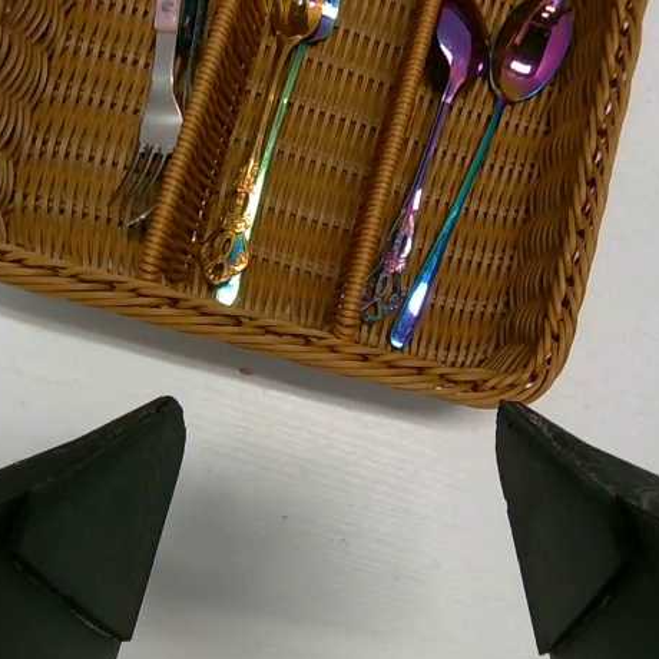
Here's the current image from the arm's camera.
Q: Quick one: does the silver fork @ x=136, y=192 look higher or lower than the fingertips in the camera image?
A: Higher.
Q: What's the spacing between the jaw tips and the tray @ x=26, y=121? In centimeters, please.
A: 23.6 cm.
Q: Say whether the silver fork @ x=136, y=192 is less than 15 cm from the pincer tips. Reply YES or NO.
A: NO.
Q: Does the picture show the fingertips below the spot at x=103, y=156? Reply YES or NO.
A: YES.
